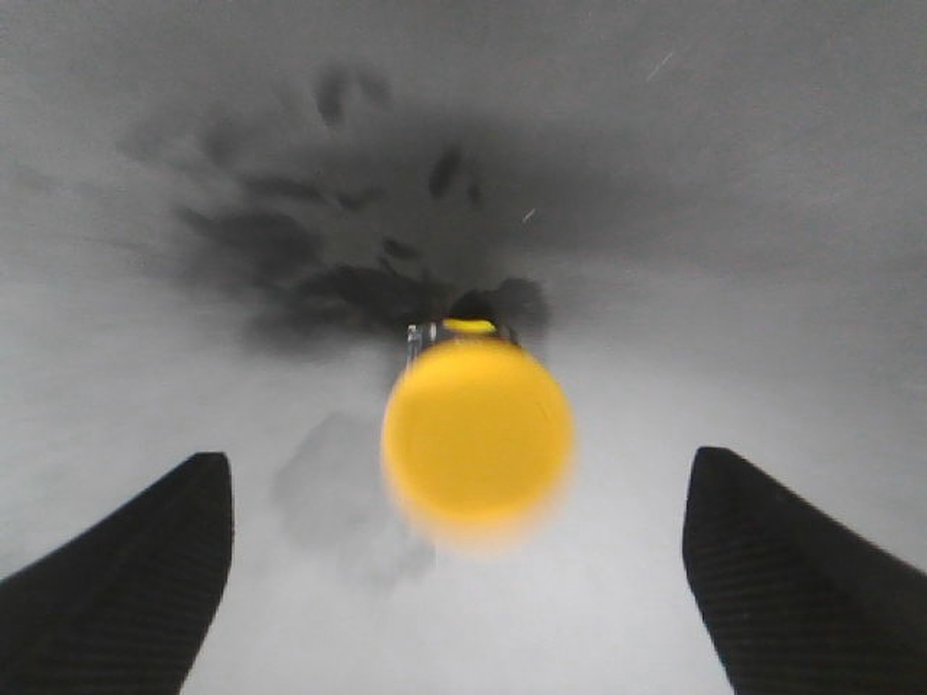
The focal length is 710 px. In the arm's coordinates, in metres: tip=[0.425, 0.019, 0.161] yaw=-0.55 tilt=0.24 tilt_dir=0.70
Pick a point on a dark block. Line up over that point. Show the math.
Dark block: pixel (110, 614)
Where the gripper would land: (457, 481)
Error right in the picture ≈ -0.042 m
Error up in the picture ≈ 0.003 m
Picture right, in the arm's axes = (cos(yaw), sin(yaw)) = (cos(-0.55), sin(-0.55)) = (0.853, -0.523)
Picture up, in the arm's axes = (-sin(yaw), cos(yaw)) = (0.523, 0.853)
Move = error right × picture right + error up × picture up = -0.042 × (0.853, -0.523) + 0.003 × (0.523, 0.853) = (-0.034, 0.025) m
Target = tip + move = (0.425, 0.019) + (-0.034, 0.025) = (0.391, 0.044) m
Length of the move = √((-0.034)² + 0.025²) = 0.042 m
Lined up already (within 0.02 m)? 0.042 ≥ 0.02, so no
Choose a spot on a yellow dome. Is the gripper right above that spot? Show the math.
Yellow dome: pixel (478, 423)
Where the gripper would land: (457, 481)
Error right in the picture ≈ 0.004 m
Error up in the picture ≈ 0.011 m
Picture right, in the arm's axes = (cos(yaw), sin(yaw)) = (cos(-0.55), sin(-0.55)) = (0.853, -0.523)
Picture up, in the arm's axes = (-sin(yaw), cos(yaw)) = (0.523, 0.853)
Move = error right × picture right + error up × picture up = 0.004 × (0.853, -0.523) + 0.011 × (0.523, 0.853) = (0.009, 0.007) m
Target = tip + move = (0.425, 0.019) + (0.009, 0.007) = (0.434, 0.026) m
Length of the move = √(0.009² + 0.007²) = 0.011 m
Lined up (within 0.02 m)? 0.011 < 0.02, so yes
